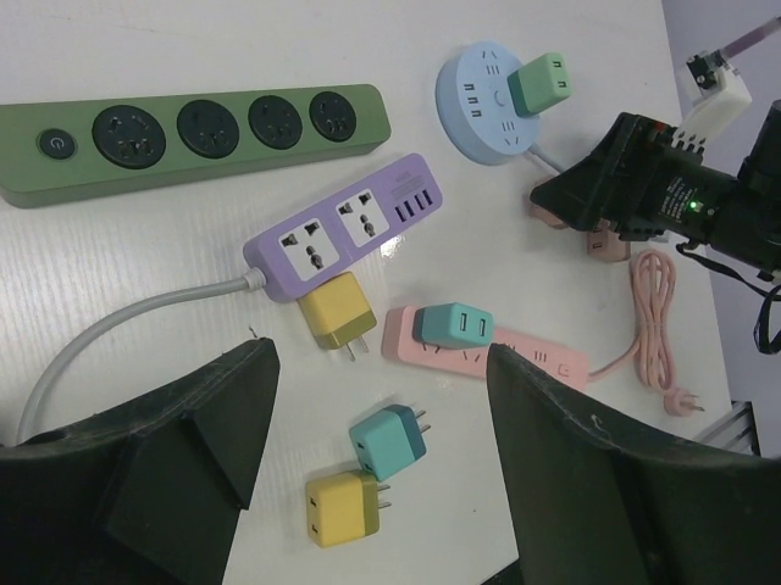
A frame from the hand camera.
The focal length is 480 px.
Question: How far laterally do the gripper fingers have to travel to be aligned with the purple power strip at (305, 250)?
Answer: 5.8 centimetres to the left

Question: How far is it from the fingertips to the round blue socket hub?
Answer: about 33.2 centimetres

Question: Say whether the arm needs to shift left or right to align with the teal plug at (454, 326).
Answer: right

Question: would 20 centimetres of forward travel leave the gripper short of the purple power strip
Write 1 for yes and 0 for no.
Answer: 0

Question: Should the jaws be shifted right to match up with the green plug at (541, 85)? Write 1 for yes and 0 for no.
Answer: 1

